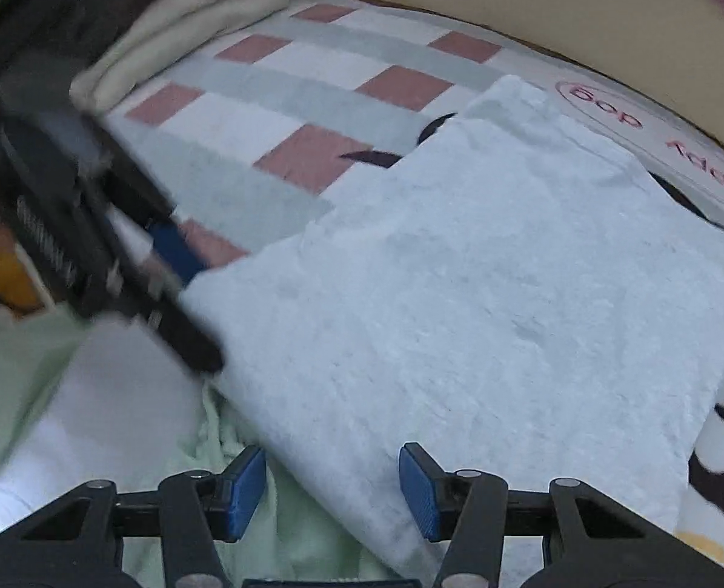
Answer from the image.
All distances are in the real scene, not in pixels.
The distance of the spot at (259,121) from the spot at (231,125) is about 2.7 cm.
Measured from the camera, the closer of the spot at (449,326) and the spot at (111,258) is the spot at (111,258).
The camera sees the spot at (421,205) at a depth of 29.8 cm.
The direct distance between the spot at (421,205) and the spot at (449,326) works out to 9.7 cm.
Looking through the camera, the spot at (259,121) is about 39.5 cm away.
